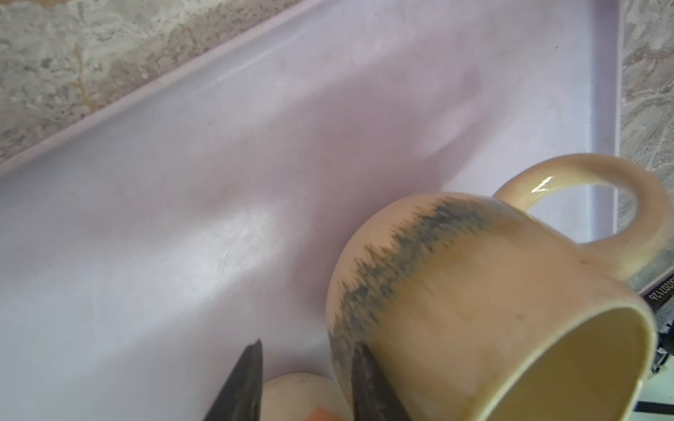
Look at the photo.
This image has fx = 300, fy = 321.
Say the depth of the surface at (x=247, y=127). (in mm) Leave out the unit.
116
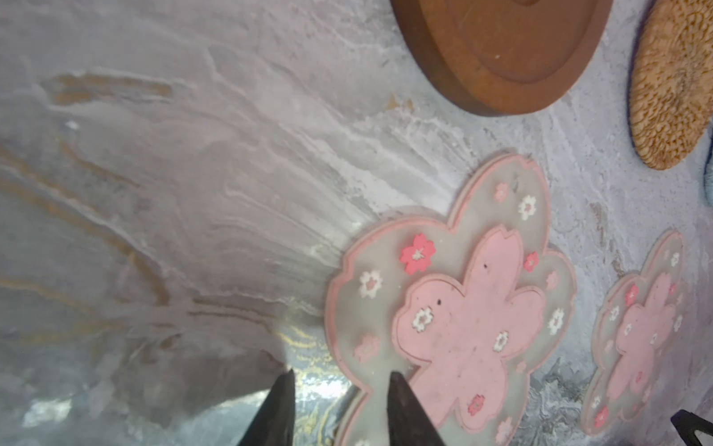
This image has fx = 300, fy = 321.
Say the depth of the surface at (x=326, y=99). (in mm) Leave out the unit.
88
